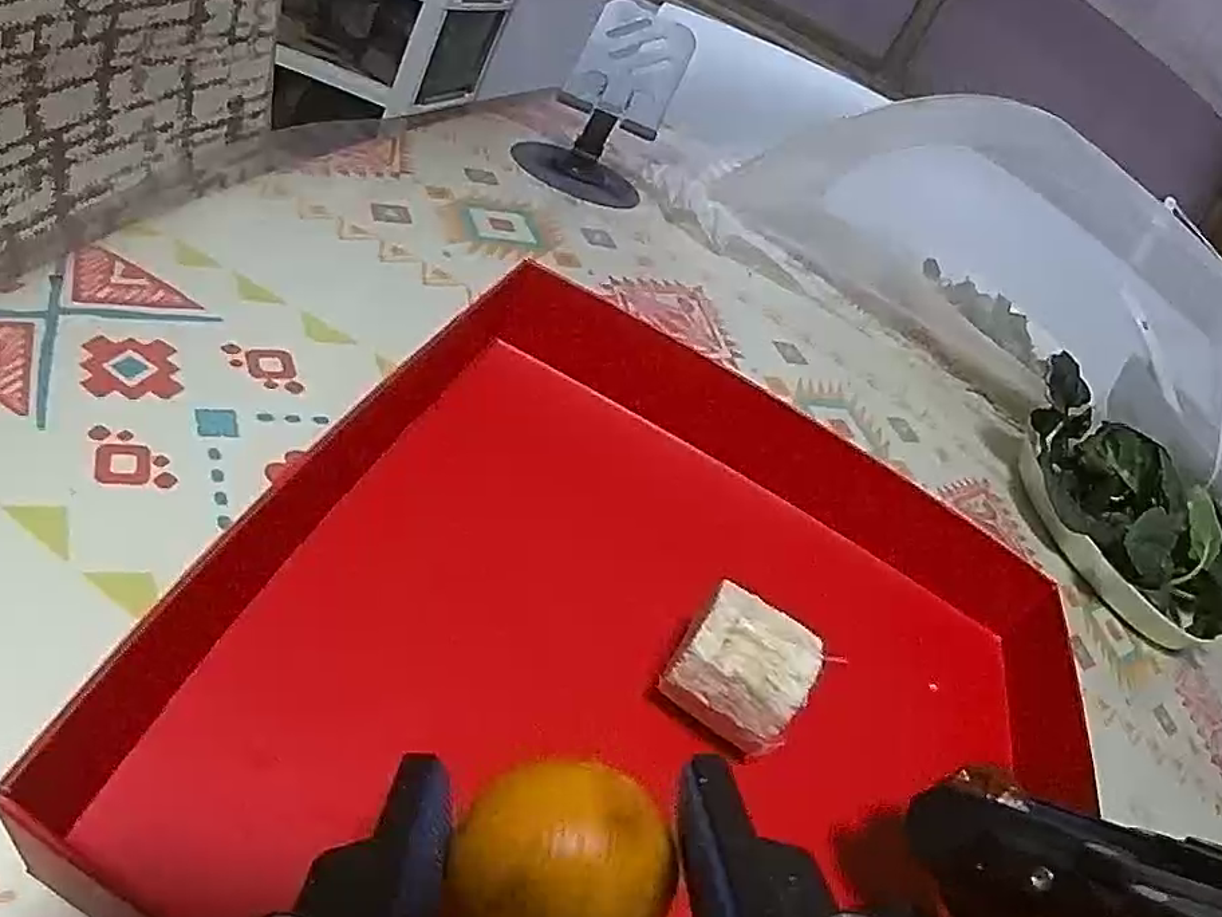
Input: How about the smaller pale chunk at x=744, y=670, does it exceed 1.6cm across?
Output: Yep
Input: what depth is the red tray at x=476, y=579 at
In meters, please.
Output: Roughly 0.209m
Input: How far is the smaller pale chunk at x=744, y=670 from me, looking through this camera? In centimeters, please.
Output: Roughly 18.4cm
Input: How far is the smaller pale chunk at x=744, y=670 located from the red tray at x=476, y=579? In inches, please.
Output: Roughly 2.8in
